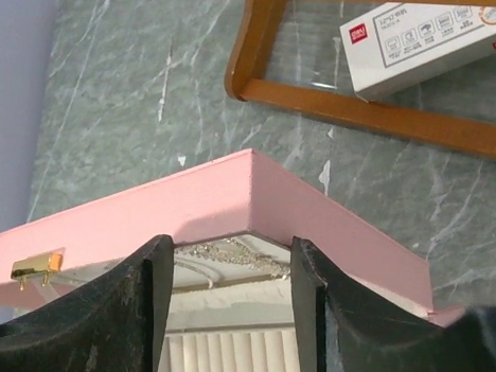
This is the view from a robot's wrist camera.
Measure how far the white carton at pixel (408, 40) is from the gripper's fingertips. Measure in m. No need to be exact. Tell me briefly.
Around 0.23 m, I'd say.
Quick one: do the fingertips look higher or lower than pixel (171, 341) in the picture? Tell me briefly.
In the picture, the fingertips appear higher than pixel (171, 341).
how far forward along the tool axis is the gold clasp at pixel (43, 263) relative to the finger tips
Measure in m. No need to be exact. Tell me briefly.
The gold clasp at pixel (43, 263) is 0.02 m ahead.
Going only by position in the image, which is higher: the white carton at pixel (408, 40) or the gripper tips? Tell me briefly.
The white carton at pixel (408, 40) is higher in the image.
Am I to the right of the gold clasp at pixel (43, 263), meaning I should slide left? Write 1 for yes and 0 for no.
1
